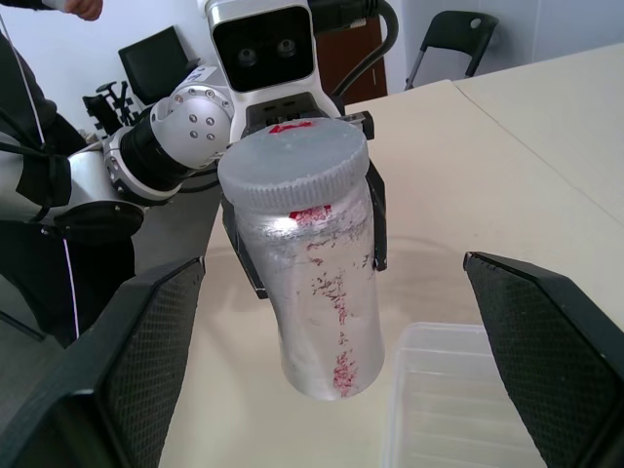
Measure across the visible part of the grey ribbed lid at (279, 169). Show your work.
Physical size ~ 4.5 cm
Endpoints: (220, 183), (366, 149)
Size in the image = sqrt((366 - 220)**2 + (183 - 149)**2) = 150 px
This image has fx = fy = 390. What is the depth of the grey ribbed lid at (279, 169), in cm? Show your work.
Depth = focal length * physical size / size in the image = 390 * 4.5 / 150 = 11.7 cm
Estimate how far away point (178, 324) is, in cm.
8.2
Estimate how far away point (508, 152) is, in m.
0.466
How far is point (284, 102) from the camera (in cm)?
20.1
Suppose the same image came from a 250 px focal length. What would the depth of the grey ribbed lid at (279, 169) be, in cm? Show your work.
Depth = focal length * physical size / size in the image = 250 * 4.5 / 150 = 7.5 cm
